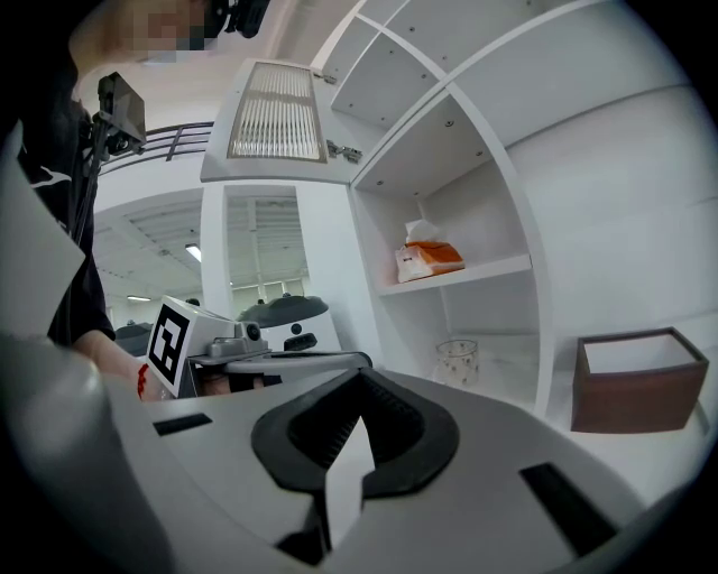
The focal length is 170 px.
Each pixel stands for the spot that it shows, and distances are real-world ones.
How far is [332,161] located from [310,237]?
1.178m

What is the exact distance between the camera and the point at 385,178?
1.077 ft

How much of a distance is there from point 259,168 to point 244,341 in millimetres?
310

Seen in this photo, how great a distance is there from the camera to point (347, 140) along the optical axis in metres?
0.369

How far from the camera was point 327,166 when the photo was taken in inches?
12.90

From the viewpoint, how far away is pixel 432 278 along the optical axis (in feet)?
0.746

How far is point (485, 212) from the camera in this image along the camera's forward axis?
32.9 centimetres

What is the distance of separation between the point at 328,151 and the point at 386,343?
17.79 inches

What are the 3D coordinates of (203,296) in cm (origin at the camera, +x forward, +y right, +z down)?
(111.3, -131.1, 9.6)

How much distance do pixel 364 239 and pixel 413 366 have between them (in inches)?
12.07

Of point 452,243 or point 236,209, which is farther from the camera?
point 236,209

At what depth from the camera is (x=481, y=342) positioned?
37.5 centimetres

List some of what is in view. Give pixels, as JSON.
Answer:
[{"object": "glass", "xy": [458, 362]}]

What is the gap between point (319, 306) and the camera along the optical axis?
2.996 feet

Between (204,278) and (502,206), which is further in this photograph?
(204,278)

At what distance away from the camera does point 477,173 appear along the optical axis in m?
0.315

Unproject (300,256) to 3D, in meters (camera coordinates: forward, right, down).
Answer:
(4.057, -1.514, -0.722)

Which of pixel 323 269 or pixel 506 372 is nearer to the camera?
pixel 506 372
